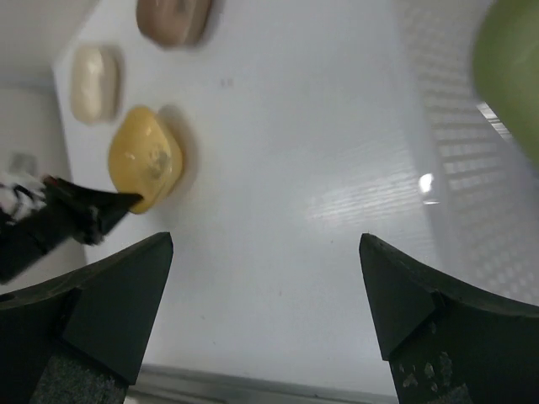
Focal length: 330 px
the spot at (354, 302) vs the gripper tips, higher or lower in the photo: lower
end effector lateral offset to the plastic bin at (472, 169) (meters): 0.16 right
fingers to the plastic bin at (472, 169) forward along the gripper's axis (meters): 0.11
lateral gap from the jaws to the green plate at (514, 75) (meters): 0.16 right
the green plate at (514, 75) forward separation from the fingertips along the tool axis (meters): 0.12
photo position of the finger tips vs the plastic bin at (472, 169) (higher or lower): lower
